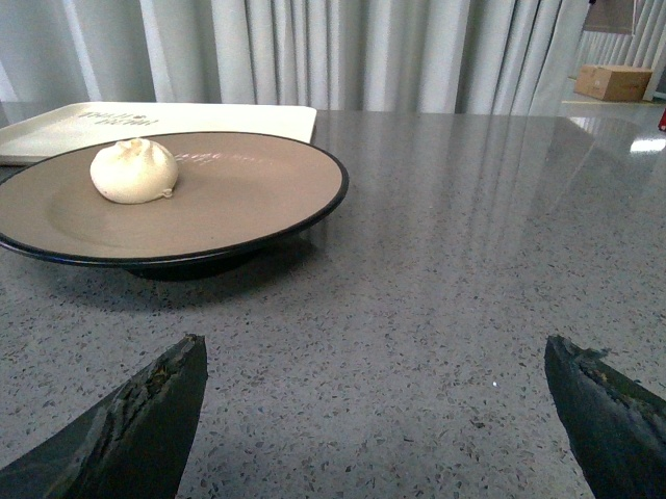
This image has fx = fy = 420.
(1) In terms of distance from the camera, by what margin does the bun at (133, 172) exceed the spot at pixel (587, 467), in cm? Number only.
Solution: 19.4
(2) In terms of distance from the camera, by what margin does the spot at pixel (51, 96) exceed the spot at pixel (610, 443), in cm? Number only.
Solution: 65.9
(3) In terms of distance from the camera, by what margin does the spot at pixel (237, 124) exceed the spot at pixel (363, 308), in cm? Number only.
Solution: 34.3
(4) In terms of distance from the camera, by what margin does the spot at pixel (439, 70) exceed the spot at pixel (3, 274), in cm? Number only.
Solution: 41.7
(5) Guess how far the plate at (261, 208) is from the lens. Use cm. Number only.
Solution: 29.4
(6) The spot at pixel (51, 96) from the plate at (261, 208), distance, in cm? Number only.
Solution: 68.5
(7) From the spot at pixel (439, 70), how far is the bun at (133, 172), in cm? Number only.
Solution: 56.1
